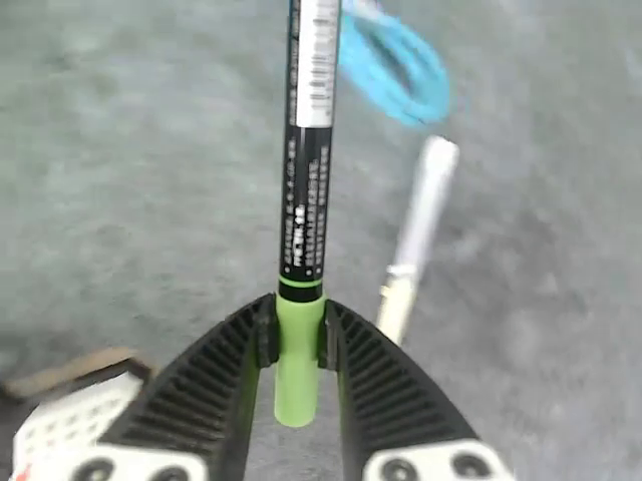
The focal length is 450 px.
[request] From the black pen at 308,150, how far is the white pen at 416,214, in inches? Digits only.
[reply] 5.1
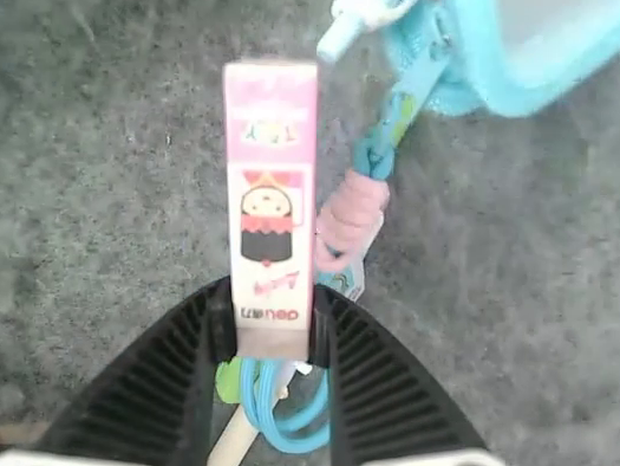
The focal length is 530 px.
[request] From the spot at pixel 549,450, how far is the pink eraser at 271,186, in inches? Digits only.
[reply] 8.1
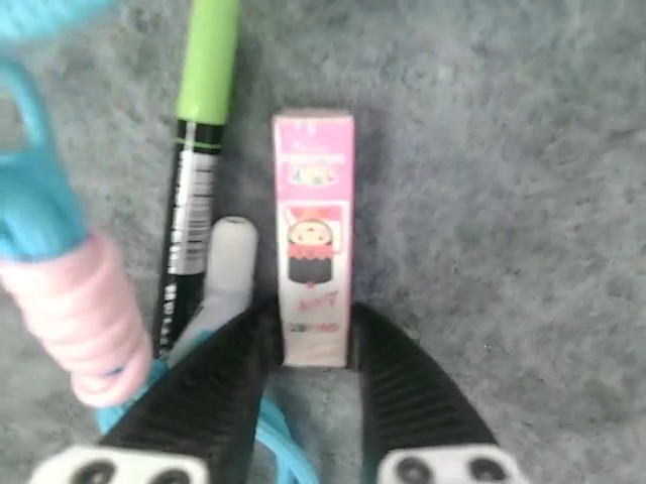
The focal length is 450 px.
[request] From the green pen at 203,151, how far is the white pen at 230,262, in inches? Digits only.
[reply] 1.1
